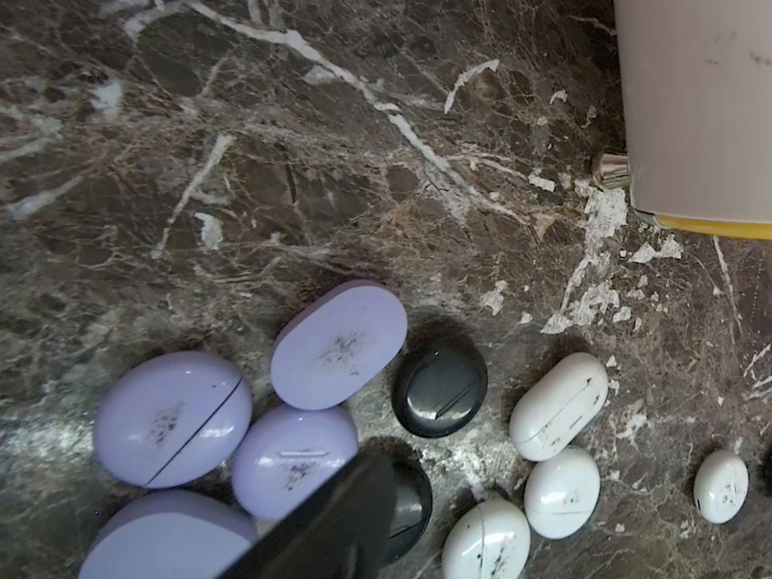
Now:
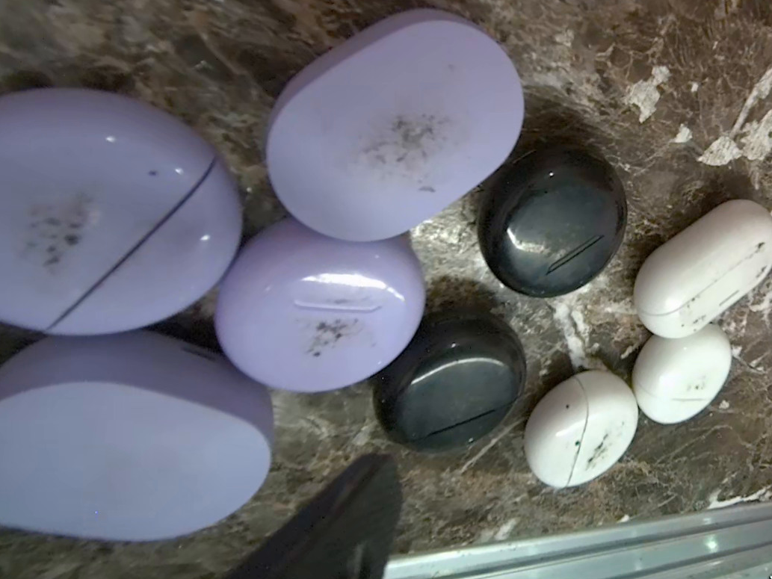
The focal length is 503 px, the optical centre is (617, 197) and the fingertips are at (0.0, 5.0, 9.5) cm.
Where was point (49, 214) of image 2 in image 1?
[163, 414]
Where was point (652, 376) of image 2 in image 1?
[535, 497]
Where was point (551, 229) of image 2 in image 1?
[434, 389]
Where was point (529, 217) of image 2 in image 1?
[419, 383]
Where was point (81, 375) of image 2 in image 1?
[160, 510]
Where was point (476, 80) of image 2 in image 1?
[377, 311]
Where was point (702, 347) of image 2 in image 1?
[570, 467]
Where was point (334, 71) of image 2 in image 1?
[304, 321]
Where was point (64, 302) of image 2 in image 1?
[159, 466]
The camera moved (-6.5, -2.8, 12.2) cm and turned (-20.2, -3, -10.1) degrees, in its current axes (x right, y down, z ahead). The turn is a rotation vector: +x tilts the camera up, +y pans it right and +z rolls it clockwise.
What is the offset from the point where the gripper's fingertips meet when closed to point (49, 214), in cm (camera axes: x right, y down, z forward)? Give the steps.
Match in image 1: (163, 414)
Lens distortion: small
Without the rotation = (163, 414) rotated by (20.2, 3, 10.1) degrees = (219, 150)
Disparity in x = 219 − 49 = 170 px
Pixels from centre = 219 − 617 = -398 px
Depth = (focal length × move right − pixels from centre × move ahead) / disparity = (503 × (-6.5) − (-398) × 12.2) / 170 = (-3269.5 − (-4855.6)) / 170 = 1586.1 / 170 = 9.3 cm
Right of the camera = (x − centre x) × depth / focal length = (49 − 617) × 9.3 / 503 = -10.5 cm
Down from the camera = (y − centre y) × depth / focal length = (214 − 197) × 9.3 / 503 = 0.3 cm
From the fingertips = (right, down, depth) − fingertips = (-10.5, 0.3, 9.3) − (0.0, 5.0, 9.5) = (-10.5, -4.7, -0.2) cm
Would the fingertips close on that exact spot? no
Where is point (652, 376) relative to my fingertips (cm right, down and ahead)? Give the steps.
Match in image 1: (535, 497)
Lens distortion: small
Without the rotation = (535, 497) rotated by (20.2, 3, 10.1) degrees = (540, 277)
Disparity in x = 540 − 652 = -112 px
Pixels from centre = 540 − 617 = -77 px
Depth = (focal length × move right − pixels from centre × move ahead) / disparity = (503 × (-6.5) − (-77) × 12.2) / (-112) = (-3269.5 − (-939.4)) / (-112) = -2330.1 / (-112) = 20.8 cm
Right of the camera ≈ 1.5 cm
Down from the camera ≈ 6.9 cm
From the fingertips = (right, down, depth) − fingertips = (1.5, 6.9, 20.8) − (0.0, 5.0, 9.5) = (1.5, 1.9, 11.3) cm
Would the fingertips close on that exact spot? no
